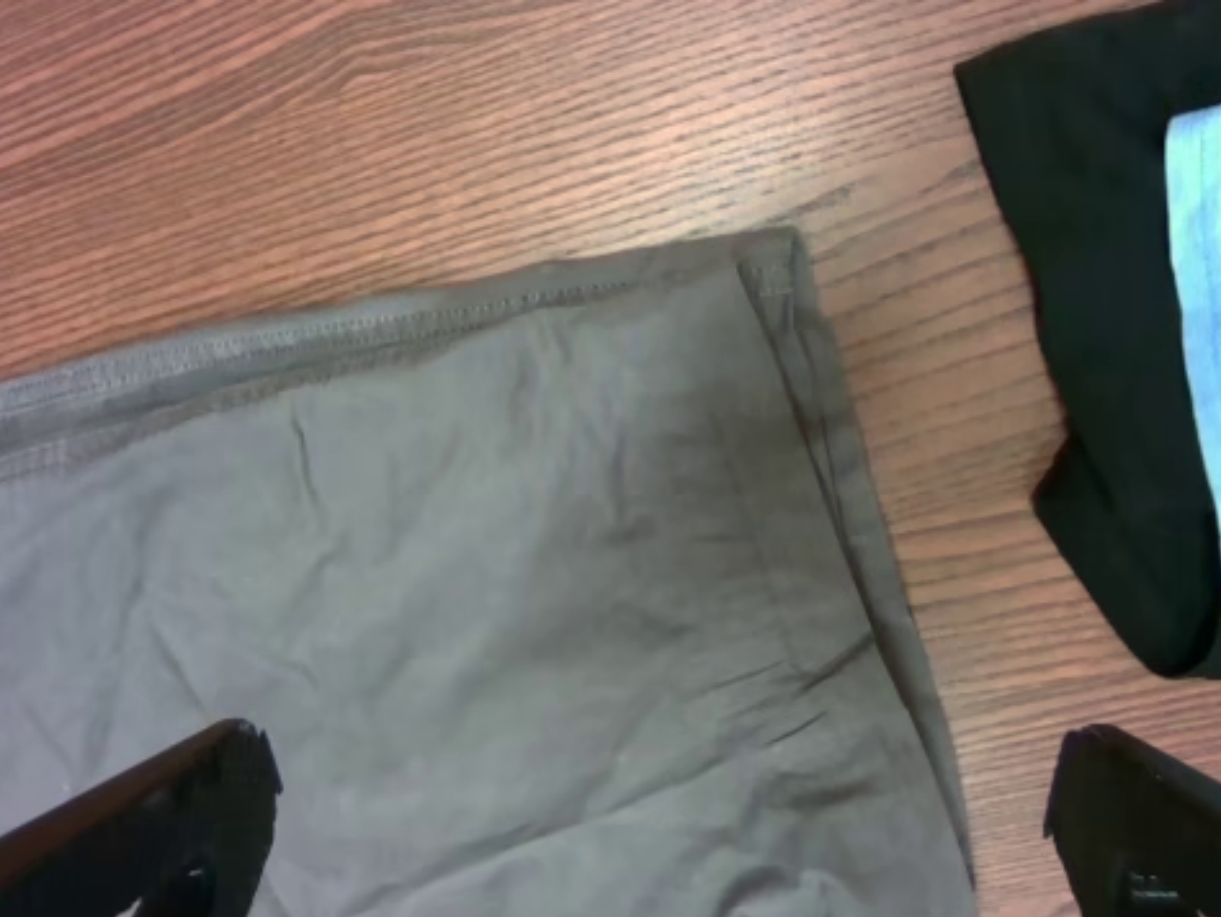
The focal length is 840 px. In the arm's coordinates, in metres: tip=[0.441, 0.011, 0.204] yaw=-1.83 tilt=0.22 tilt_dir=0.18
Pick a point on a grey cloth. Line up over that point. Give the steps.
Grey cloth: pixel (454, 529)
Going straight down, the gripper lands at: (721, 423)
Error right in the picture ≈ -0.102 m
Error up in the picture ≈ -0.044 m
Picture right, in the arm's axes = (cos(yaw), sin(yaw)) = (cos(-1.83), sin(-1.83)) = (-0.256, -0.967)
Picture up, in the arm's axes = (-sin(yaw), cos(yaw)) = (0.967, -0.256)
Move = error right × picture right + error up × picture up = -0.102 × (-0.256, -0.967) + (-0.044) × (0.967, -0.256) = (-0.016, 0.110) m
Goal = tip + move = (0.441, 0.011) + (-0.016, 0.110) = (0.425, 0.121) m
Length of the move = √((-0.016)² + 0.110²) = 0.111 m
Already lined up (within 0.02 m)? 0.111 ≥ 0.02, so no
